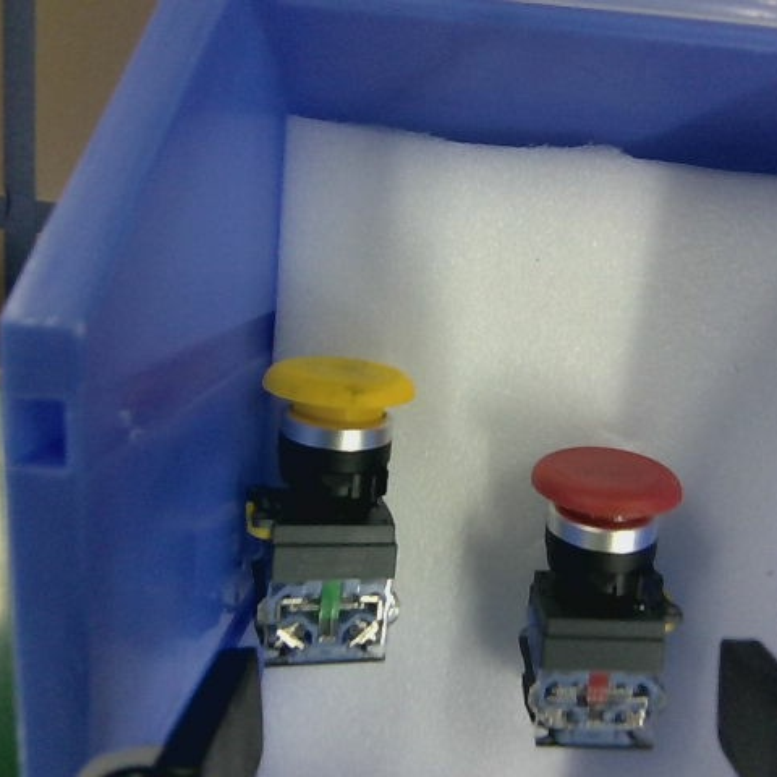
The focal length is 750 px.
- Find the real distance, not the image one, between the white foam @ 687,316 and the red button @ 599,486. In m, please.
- Around 0.060 m.
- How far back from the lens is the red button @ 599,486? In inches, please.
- The depth is 7.7 in.
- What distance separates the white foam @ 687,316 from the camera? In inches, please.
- Looks like 8.6 in.
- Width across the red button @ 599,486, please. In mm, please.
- 38 mm wide.
